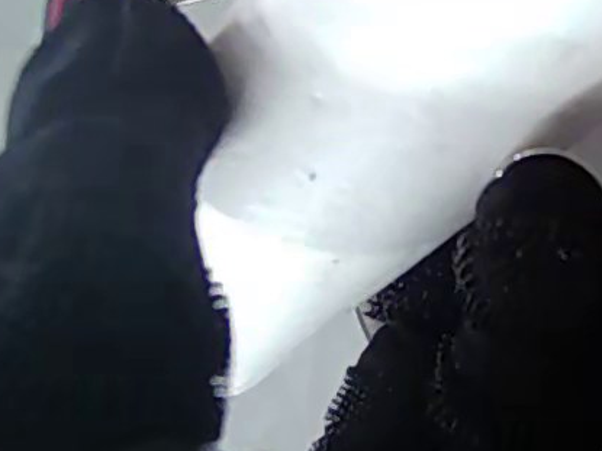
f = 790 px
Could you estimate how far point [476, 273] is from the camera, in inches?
It's 3.7 inches away.
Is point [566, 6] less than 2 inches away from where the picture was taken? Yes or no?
no
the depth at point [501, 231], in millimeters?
Depth: 91 millimeters.
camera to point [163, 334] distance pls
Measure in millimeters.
The camera is 72 millimeters from point [163, 334].
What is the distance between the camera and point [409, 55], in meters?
Close to 0.090 meters.
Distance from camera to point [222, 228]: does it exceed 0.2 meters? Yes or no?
no
